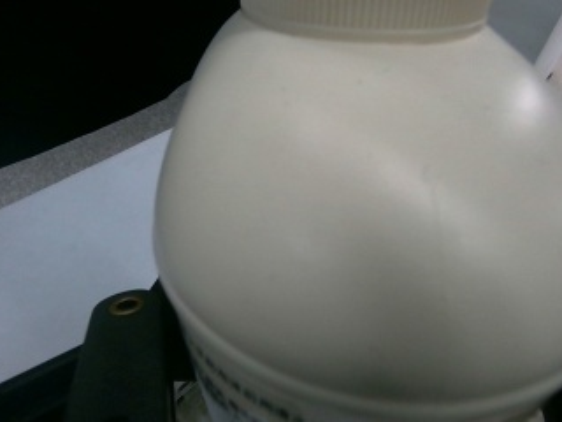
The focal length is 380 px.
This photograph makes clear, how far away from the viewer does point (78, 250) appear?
0.350m

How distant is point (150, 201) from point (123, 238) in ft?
0.160

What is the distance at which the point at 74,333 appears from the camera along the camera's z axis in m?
0.299

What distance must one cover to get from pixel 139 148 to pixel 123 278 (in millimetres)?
175

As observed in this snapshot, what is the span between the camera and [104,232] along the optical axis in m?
0.365

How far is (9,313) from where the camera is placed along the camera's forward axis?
0.309 metres

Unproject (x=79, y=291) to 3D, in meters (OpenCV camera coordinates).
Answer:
(-0.165, 0.066, 0.324)

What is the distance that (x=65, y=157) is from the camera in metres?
1.404

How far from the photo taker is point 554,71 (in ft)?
6.101

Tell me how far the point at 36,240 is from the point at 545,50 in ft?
4.966

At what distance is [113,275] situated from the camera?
33.5 cm

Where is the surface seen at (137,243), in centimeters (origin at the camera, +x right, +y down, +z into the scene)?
(-13.1, 3.0, 35.8)

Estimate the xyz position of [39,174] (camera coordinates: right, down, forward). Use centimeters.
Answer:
(-82.7, -12.4, 135.5)

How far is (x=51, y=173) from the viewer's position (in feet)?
4.466

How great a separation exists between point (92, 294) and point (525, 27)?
4.802ft

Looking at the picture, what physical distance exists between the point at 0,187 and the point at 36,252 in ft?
3.987

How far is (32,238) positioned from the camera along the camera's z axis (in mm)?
359
